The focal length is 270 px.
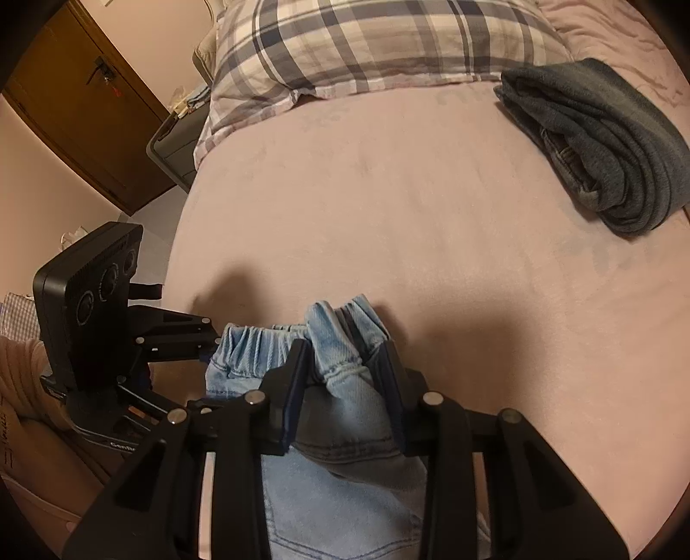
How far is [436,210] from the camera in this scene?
0.582 ft

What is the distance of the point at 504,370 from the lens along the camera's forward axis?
12.7cm

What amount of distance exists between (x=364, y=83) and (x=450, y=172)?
0.616 feet

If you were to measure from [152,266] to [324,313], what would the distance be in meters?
1.510

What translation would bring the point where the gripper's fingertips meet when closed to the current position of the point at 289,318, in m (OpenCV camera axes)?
(-0.039, -0.012, 0.051)

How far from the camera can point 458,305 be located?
15.0 centimetres

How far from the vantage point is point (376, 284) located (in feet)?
0.559

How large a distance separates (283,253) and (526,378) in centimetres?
19.2

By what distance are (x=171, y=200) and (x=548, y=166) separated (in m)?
1.796

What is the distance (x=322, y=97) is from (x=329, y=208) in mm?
200

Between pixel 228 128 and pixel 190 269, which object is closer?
pixel 190 269

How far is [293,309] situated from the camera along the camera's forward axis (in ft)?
0.597

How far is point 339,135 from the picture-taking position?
0.797 feet

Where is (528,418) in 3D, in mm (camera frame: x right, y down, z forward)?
(106, 77, 111)

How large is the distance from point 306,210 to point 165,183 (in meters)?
1.689

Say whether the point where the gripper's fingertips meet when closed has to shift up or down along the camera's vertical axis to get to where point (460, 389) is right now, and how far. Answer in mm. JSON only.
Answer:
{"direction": "down", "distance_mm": 23}

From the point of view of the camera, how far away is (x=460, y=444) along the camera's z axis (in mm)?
57

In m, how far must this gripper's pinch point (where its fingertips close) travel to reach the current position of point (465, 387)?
0.072

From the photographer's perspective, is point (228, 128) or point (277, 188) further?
point (228, 128)

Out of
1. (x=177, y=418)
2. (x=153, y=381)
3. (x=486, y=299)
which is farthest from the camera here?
(x=153, y=381)

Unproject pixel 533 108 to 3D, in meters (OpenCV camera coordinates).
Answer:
(0.161, -0.149, 0.142)

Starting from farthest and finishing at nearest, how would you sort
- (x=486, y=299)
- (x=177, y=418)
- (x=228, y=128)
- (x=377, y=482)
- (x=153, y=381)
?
(x=228, y=128) > (x=153, y=381) > (x=486, y=299) > (x=377, y=482) > (x=177, y=418)

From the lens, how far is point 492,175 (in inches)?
6.85

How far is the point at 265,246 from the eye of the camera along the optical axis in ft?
0.697

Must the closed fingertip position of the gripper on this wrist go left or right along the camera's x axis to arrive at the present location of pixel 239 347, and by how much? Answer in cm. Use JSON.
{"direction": "left", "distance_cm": 5.6}

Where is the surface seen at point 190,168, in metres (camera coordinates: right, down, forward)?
(-0.588, -0.445, 0.819)
